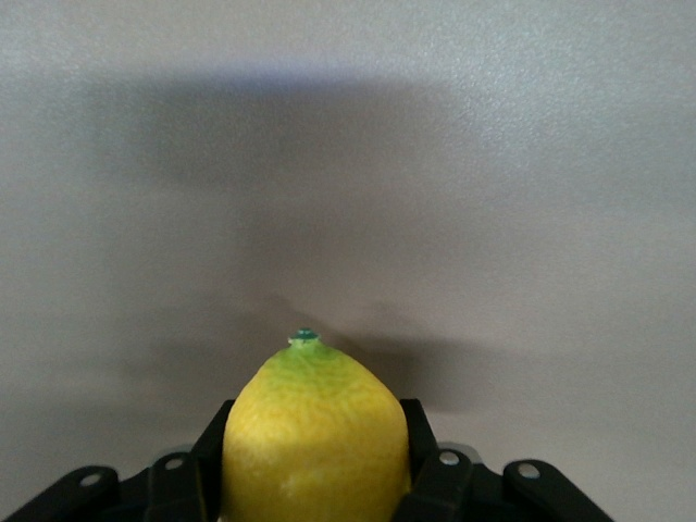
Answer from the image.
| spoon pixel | no spoon in view |
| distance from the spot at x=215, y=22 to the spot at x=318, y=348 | 10cm |
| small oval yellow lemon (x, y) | x=317, y=430 |
